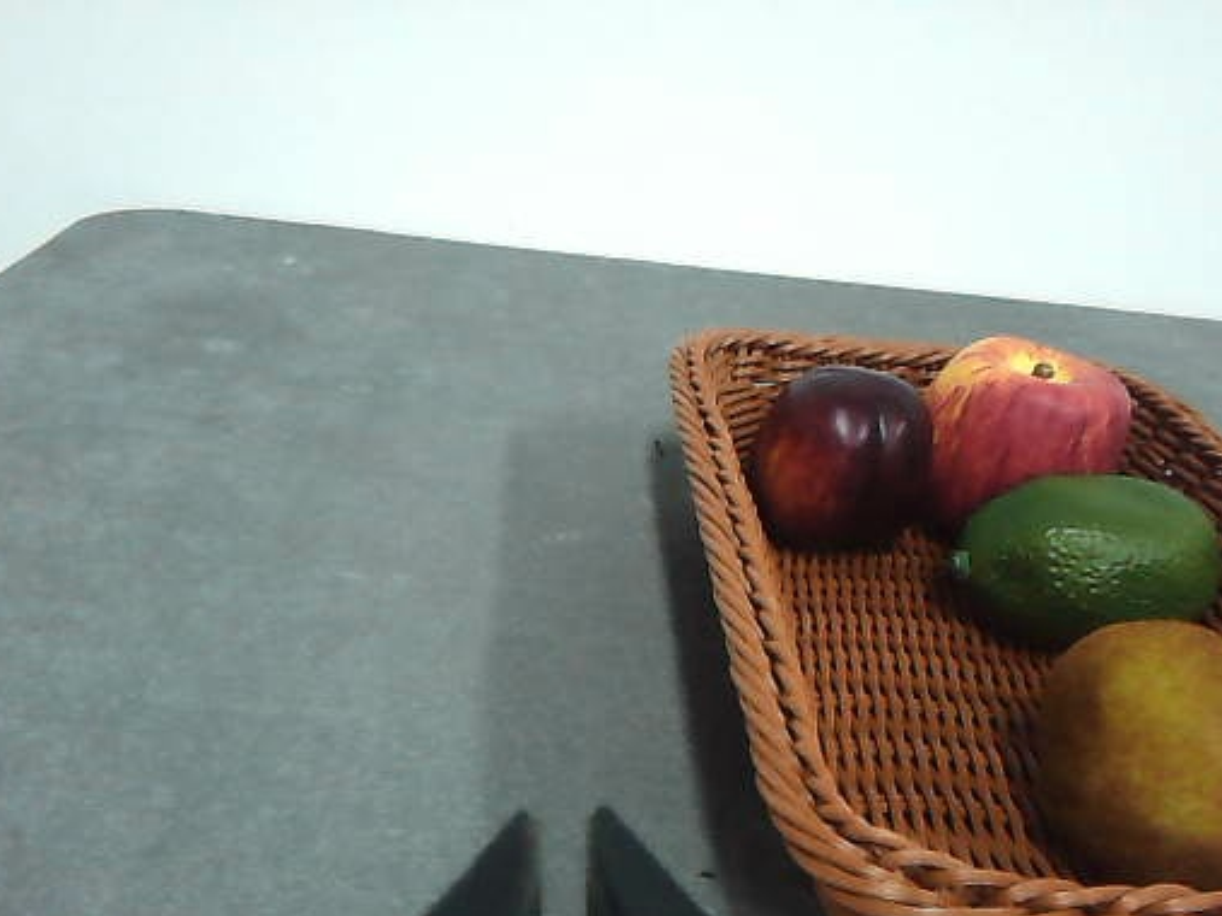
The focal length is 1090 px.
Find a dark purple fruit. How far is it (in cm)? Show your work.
Location: (842, 449)
Edges: (841, 367), (841, 548)
Apparent size = 548 - 367 = 181 px
True size: about 6.4 cm
Depth = focal length * true size / apparent size = 1090 * 6.4 / 181 = 38.5 cm
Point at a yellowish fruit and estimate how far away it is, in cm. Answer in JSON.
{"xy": [1175, 755], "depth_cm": 25.4}
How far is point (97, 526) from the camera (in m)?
0.382
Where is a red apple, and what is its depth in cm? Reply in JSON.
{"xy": [1030, 418], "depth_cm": 37.1}
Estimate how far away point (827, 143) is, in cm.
67.3
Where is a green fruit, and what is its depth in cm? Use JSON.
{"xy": [1090, 550], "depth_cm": 33.1}
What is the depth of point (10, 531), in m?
0.373
